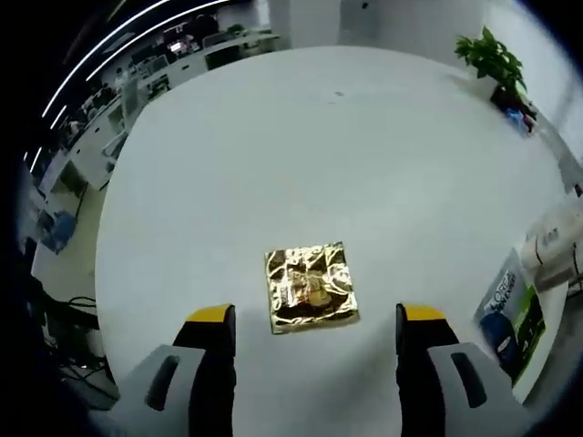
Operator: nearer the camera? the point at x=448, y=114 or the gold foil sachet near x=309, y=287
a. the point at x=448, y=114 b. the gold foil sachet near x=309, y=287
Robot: b.
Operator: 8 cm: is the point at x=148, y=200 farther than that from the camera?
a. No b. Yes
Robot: b.
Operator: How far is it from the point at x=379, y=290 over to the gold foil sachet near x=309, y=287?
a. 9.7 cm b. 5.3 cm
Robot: b.
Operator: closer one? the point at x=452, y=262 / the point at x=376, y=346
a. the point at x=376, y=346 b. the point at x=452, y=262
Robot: a.
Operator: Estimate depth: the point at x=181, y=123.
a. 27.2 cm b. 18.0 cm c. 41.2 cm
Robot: a.
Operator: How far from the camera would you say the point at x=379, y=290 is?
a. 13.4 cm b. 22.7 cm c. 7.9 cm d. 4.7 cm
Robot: a.
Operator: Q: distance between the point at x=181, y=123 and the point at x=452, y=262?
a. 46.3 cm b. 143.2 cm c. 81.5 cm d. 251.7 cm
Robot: a.
